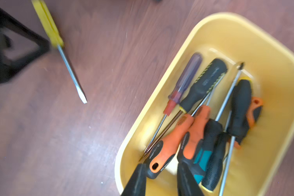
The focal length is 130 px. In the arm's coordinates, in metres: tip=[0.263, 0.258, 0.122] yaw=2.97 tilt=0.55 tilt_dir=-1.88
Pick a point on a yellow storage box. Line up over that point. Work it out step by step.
Yellow storage box: at (270, 47)
Going straight down, the gripper lands at: (157, 137)
Error right in the picture: about 0.145 m
Error up in the picture: about 0.117 m
Picture right, in the arm's axes = (cos(yaw), sin(yaw)) = (cos(2.97), sin(2.97)) = (-0.985, 0.171)
Picture up, in the arm's axes = (-sin(yaw), cos(yaw)) = (-0.171, -0.985)
Move = error right * picture right + error up * picture up = 0.145 * (-0.985, 0.171) + 0.117 * (-0.171, -0.985) = (-0.163, -0.090) m
Target = tip + move = (0.263, 0.258) + (-0.163, -0.090) = (0.100, 0.168) m
Length of the move = sqrt((-0.163)^2 + (-0.090)^2) = 0.186 m
Lined up before the move (within 0.02 m)? 0.186 >= 0.02, so no
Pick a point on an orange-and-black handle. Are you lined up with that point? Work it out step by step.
Orange-and-black handle: at (168, 144)
Going straight down, the gripper lands at: (157, 137)
Error right in the picture: about 0.015 m
Error up in the picture: about -0.005 m
Picture right, in the arm's axes = (cos(yaw), sin(yaw)) = (cos(2.97), sin(2.97)) = (-0.985, 0.171)
Picture up, in the arm's axes = (-sin(yaw), cos(yaw)) = (-0.171, -0.985)
Move = error right * picture right + error up * picture up = 0.015 * (-0.985, 0.171) + (-0.005) * (-0.171, -0.985) = (-0.014, 0.007) m
Target = tip + move = (0.263, 0.258) + (-0.014, 0.007) = (0.249, 0.265) m
Length of the move = sqrt((-0.014)^2 + 0.007^2) = 0.016 m
Lined up (within 0.02 m)? 0.016 < 0.02, so yes
